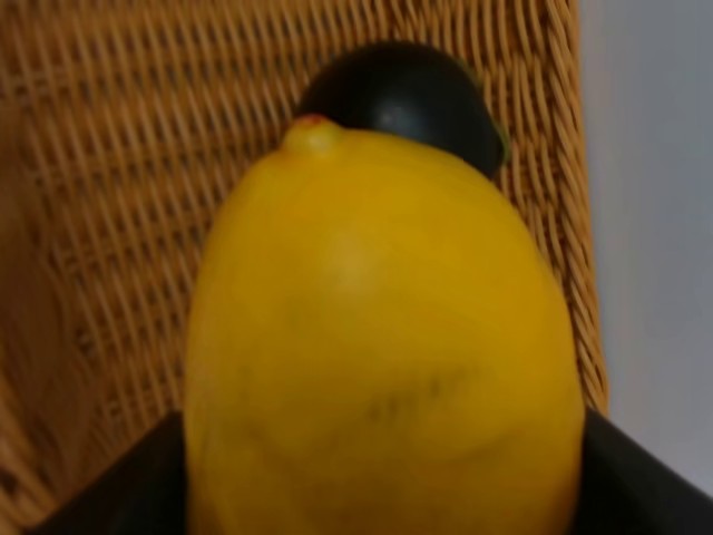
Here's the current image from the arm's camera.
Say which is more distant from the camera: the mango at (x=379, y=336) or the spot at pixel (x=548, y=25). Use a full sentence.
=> Between the mango at (x=379, y=336) and the spot at pixel (x=548, y=25), the more distant from the lens is the spot at pixel (x=548, y=25).
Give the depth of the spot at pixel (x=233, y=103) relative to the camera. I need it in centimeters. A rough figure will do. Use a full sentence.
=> From the viewpoint of this photo, the spot at pixel (x=233, y=103) is 21 centimeters away.
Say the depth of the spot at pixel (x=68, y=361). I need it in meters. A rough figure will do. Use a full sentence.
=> From the viewpoint of this photo, the spot at pixel (x=68, y=361) is 0.18 meters away.
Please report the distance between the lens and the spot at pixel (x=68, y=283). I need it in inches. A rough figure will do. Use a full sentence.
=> The range from the camera to the spot at pixel (x=68, y=283) is 7 inches.
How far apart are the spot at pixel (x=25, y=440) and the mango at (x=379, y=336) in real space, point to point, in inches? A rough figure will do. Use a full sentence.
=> As the crow flies, the spot at pixel (x=25, y=440) to the mango at (x=379, y=336) is 4 inches.
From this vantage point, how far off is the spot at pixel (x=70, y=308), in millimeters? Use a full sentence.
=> The range from the camera to the spot at pixel (x=70, y=308) is 187 millimeters.
